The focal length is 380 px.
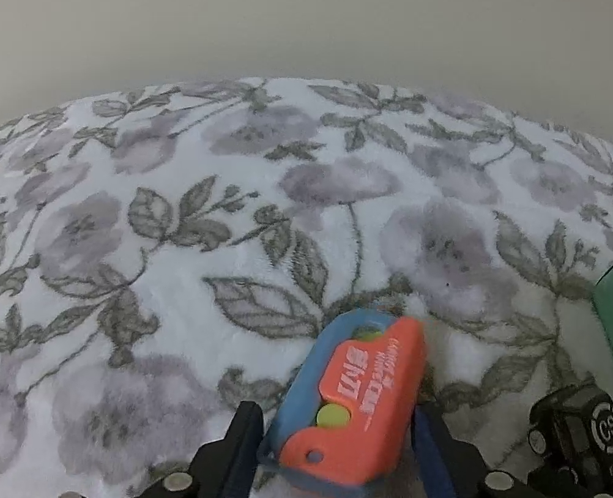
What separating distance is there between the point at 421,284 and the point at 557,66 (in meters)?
0.290

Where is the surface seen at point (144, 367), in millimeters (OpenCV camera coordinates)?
(-70, 48, 144)

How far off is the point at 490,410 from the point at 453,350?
0.101 feet

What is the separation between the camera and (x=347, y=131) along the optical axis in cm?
25.7

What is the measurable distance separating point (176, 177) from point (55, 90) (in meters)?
0.284

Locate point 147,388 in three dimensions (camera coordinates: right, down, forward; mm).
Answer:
(-67, 55, 137)

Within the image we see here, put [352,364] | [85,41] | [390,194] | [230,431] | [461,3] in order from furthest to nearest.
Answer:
[85,41], [461,3], [390,194], [352,364], [230,431]

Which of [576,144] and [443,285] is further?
[576,144]

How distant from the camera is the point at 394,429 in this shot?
101mm

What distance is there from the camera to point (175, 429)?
12.6 cm

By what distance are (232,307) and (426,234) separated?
0.105 m

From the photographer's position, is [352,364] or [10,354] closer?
[352,364]

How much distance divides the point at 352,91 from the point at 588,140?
0.238 metres

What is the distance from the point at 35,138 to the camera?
297 mm

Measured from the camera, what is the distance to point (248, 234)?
0.191m

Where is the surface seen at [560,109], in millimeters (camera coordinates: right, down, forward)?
(250, -155, 301)

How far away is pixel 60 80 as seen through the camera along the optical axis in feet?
1.098

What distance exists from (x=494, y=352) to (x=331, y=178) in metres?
0.133

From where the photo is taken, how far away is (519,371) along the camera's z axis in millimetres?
139

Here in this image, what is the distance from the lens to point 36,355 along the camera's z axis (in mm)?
146

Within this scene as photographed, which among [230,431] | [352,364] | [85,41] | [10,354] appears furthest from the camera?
[85,41]

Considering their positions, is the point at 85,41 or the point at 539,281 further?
the point at 85,41

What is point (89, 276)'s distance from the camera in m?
0.177
